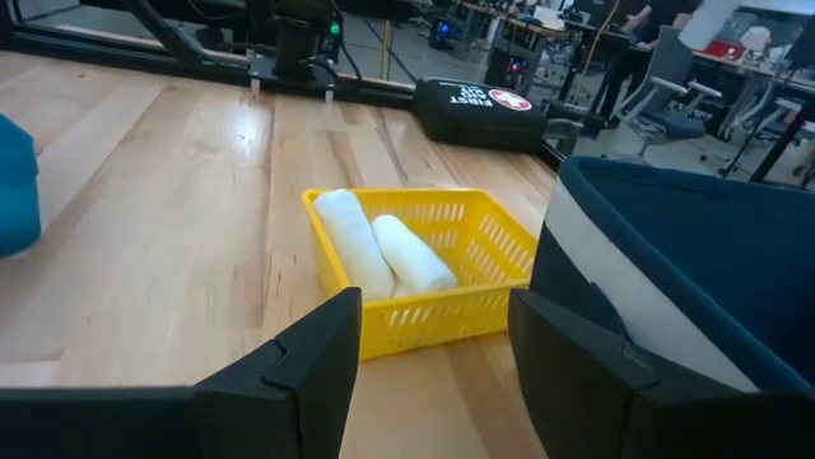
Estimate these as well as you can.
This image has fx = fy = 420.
On the image's horizontal axis, does the yellow basket at (479,240) fall left or right of the small white roll at (338,205)? -> Right
If the gripper travels 9 inches the way it's pointing, do its fingertips pass the point level with the small white roll at (338,205)? -> Yes
